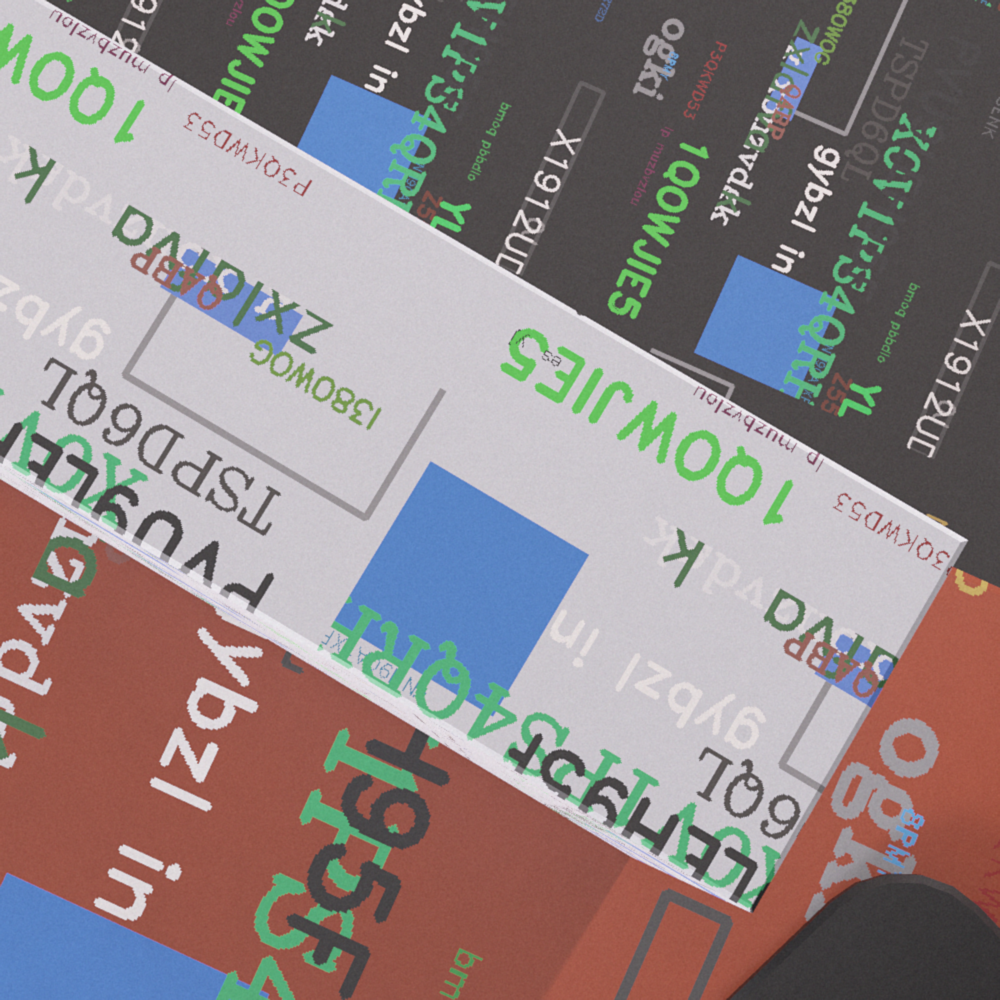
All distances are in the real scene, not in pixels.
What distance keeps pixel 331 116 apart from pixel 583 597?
105.9 cm

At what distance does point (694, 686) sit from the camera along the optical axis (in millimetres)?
326

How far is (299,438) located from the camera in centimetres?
33.0

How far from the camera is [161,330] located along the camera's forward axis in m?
0.331

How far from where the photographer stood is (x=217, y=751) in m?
0.629

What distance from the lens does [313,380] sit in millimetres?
330

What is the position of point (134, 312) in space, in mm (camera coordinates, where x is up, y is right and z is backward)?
(25, -48, -331)

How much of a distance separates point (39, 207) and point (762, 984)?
0.344 meters

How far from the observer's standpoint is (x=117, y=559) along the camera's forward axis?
0.635 metres

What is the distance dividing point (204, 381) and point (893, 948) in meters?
0.337

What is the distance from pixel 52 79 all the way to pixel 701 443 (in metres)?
0.099

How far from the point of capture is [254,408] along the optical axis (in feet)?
1.083

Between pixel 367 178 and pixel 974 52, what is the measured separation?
1.098 ft

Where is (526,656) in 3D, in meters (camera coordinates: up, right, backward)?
(-0.020, 0.003, -0.326)

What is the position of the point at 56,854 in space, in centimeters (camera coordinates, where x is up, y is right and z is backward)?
(-8.8, -11.0, -62.6)

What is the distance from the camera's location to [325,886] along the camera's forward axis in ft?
2.052

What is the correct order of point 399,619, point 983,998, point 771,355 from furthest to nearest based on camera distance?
point 771,355
point 983,998
point 399,619

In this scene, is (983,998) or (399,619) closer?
(399,619)

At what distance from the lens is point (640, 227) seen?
1.351 meters

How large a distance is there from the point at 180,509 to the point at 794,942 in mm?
326

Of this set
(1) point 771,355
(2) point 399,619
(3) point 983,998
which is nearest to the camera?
(2) point 399,619

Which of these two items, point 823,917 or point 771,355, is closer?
point 823,917
